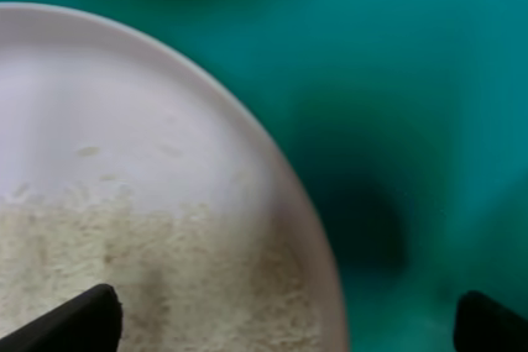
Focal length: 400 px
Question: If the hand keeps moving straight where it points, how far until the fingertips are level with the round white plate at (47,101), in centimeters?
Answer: 5.0

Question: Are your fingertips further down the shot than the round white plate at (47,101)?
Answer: yes

